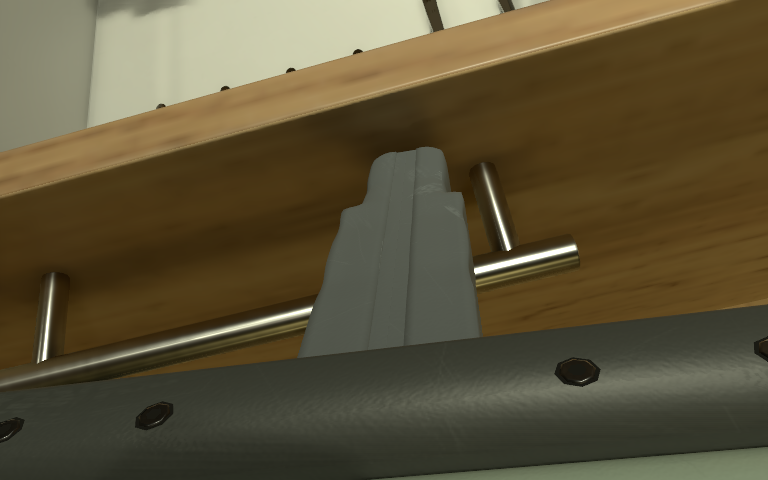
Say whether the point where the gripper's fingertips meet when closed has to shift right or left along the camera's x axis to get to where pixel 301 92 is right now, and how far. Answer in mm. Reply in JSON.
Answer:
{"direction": "left", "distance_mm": 33}

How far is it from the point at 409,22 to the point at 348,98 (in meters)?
0.387

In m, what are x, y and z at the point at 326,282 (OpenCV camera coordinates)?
(-0.011, 0.008, 0.118)

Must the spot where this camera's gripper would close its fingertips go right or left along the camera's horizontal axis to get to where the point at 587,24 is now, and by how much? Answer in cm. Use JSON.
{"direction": "right", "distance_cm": 4.6}

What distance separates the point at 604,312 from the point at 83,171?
0.973 ft

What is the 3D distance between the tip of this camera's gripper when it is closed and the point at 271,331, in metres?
0.064

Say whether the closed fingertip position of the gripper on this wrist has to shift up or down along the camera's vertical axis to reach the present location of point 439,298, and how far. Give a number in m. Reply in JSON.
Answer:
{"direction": "down", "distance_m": 0.026}

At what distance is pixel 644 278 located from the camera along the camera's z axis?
0.327 metres

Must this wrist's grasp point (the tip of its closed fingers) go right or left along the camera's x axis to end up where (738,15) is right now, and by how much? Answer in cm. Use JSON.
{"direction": "right", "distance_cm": 8.7}

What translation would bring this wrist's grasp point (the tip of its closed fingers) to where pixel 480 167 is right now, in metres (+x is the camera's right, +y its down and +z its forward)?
(0.023, -0.008, 0.020)

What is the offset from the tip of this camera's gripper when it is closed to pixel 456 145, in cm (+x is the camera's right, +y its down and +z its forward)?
(1.4, -1.4, 1.0)

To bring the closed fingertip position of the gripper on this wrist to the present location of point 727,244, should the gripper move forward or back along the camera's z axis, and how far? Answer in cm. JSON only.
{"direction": "forward", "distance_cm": 12.0}

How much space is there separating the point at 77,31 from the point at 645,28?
0.557 meters

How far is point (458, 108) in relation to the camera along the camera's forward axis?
17.9cm

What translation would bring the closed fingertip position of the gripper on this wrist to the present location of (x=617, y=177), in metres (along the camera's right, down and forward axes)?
(0.079, -0.008, 0.045)

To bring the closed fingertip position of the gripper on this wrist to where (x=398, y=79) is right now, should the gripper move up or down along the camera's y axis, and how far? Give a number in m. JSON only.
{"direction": "up", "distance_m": 0.029}

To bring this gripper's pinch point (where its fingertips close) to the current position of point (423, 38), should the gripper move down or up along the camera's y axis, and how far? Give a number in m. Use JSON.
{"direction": "up", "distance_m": 0.042}

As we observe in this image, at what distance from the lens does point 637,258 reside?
30.1 centimetres

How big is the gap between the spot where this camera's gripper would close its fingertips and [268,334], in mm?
66

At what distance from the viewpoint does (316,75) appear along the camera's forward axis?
0.176 meters
